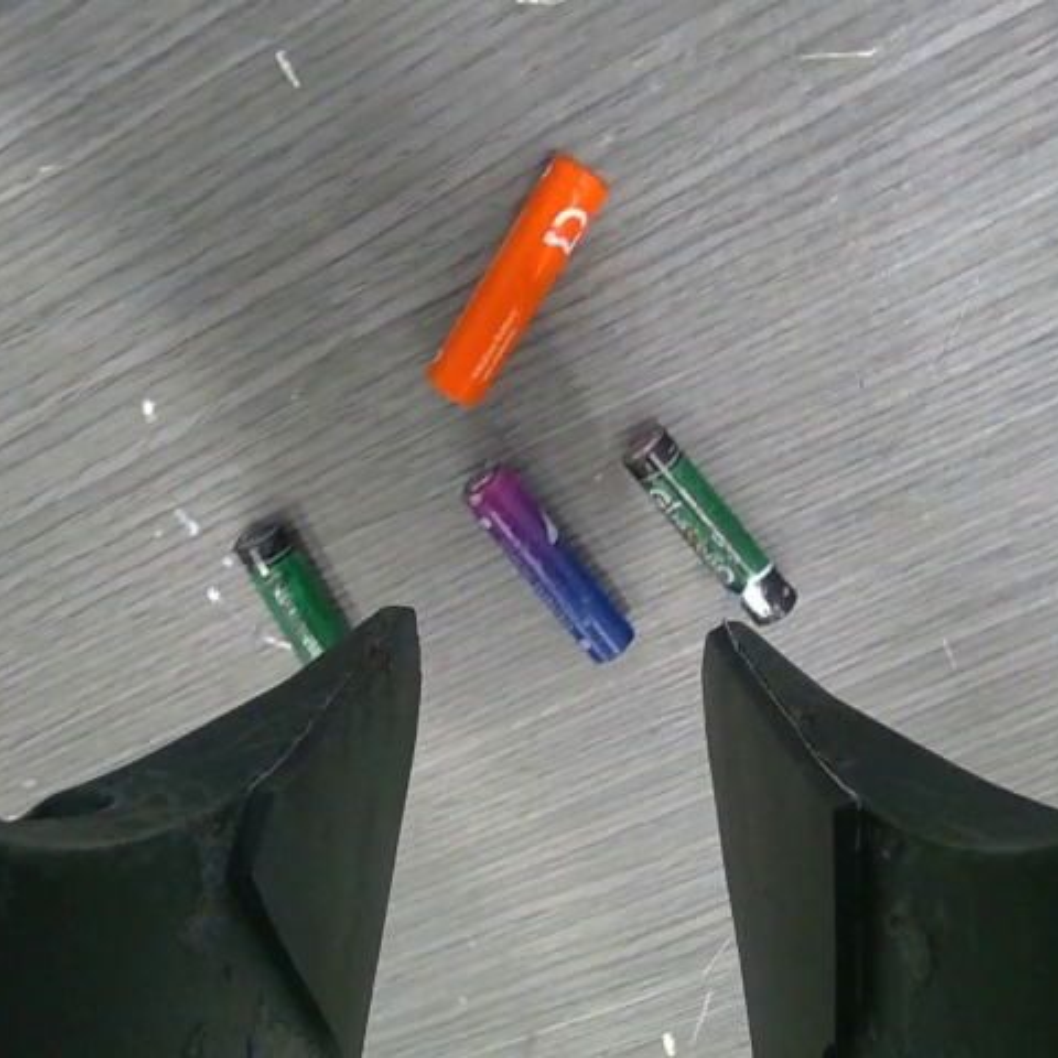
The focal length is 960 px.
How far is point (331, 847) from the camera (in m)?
0.096
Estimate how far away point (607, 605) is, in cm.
18.2
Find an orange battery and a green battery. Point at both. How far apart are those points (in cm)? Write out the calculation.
Orange battery: at (569, 192), depth ≈ 14.8 cm
Green battery: at (666, 472), depth ≈ 16.7 cm
Gap in the image plane ≈ 4.5 cm
Depth gap = 16.7 - 14.8 = 1.9 cm
Distance = √(gap in the image plane² + depth gap²) = √(4.5² + 1.9²) = 4.9 cm
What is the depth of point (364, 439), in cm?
17.3
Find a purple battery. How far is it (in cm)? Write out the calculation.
Location: (505, 508)
Edge pixels: (479, 474), (616, 655)
Apparent size = √((616 - 479)² + (655 - 474)²) = 227 px
Actual size ≈ 4.4 cm
Distance from the camera = focal length × actual size / apparent size = 960 × 4.4 / 227 = 18.6 cm
